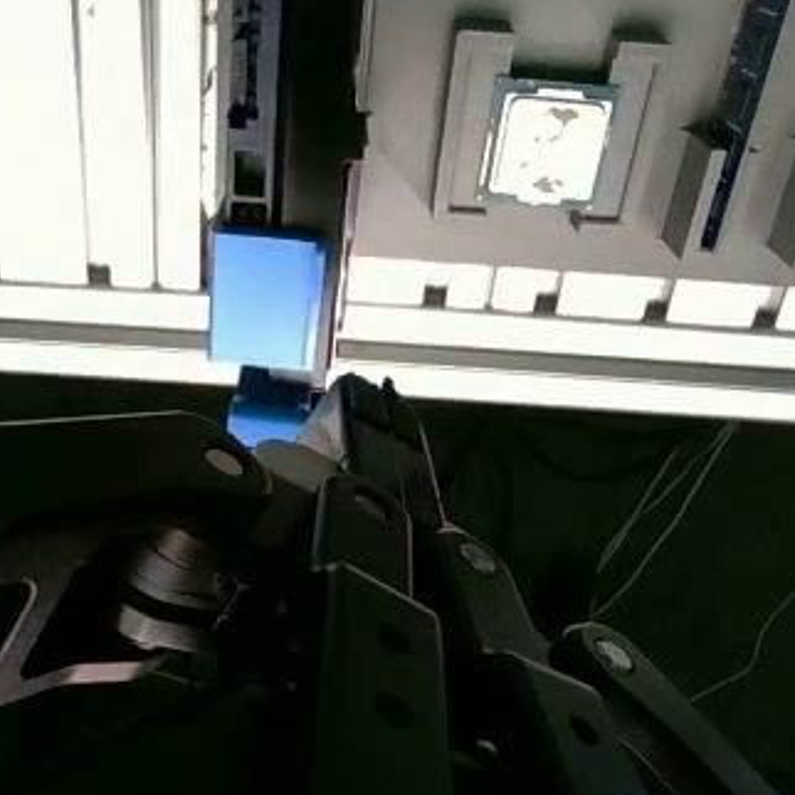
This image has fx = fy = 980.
what is distance of the square processor chip @ (546, 144) to the camera
(in inches) Tell me briefly. Roughly 11.7 inches from the viewpoint.
From this photo, how wide is the square processor chip @ (546, 144)? (in inches) Tell me briefly. About 1.4 inches across.
